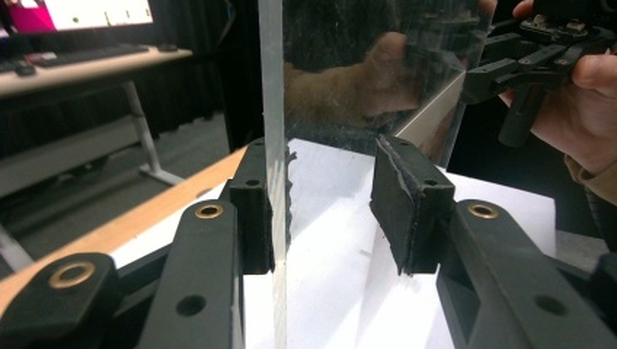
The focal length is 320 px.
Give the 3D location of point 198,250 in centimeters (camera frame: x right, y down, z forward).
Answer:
(-2.3, 1.6, 6.5)

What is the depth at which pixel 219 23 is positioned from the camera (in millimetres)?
2245

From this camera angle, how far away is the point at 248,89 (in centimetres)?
149.2

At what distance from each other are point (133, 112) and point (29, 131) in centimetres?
46.9

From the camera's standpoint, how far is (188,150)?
2.29m

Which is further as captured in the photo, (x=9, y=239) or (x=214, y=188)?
(x=9, y=239)

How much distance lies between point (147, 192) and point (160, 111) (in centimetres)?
78.4

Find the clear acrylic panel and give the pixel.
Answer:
[272, 109]

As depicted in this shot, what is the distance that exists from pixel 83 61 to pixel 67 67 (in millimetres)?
106

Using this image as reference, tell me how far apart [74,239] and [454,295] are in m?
1.86

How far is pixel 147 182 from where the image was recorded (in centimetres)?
192.8

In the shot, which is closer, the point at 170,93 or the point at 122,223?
the point at 122,223

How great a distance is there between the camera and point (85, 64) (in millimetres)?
1275

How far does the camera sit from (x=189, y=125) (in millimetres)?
2709

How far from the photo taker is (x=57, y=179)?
1905mm

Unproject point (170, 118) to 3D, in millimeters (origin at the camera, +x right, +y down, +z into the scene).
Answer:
(-1064, -435, 2431)

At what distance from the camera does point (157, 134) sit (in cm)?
238.8
